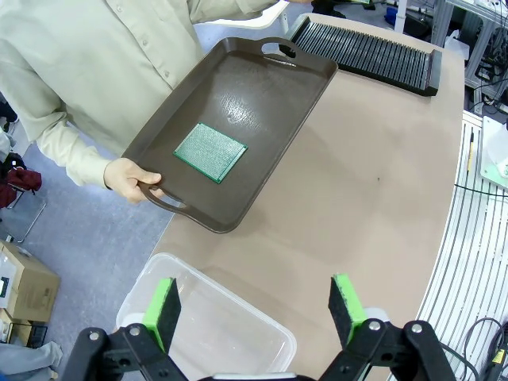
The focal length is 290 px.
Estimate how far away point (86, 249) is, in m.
1.679
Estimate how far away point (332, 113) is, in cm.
69.4
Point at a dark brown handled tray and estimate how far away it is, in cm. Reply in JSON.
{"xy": [255, 95], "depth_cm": 54.1}
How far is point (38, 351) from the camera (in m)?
1.262
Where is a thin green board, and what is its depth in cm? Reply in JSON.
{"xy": [207, 150], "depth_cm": 51.8}
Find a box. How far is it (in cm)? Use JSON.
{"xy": [36, 283], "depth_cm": 141.8}
